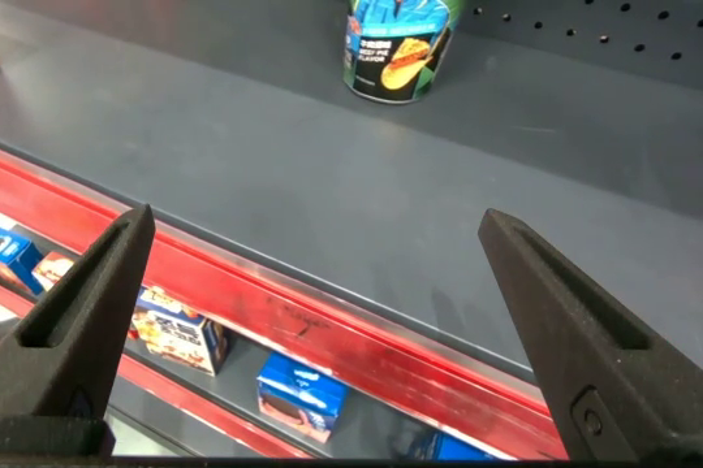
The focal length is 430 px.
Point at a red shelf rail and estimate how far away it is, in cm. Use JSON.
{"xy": [438, 384], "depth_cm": 23.2}
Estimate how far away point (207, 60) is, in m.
0.35
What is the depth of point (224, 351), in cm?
54.9
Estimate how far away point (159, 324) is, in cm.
49.2
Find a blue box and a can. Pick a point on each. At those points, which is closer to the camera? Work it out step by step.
Blue box: at (301, 395), depth ~ 43.0 cm
Can: at (400, 30), depth ~ 28.2 cm
Depths: 28.2 < 43.0
Answer: can
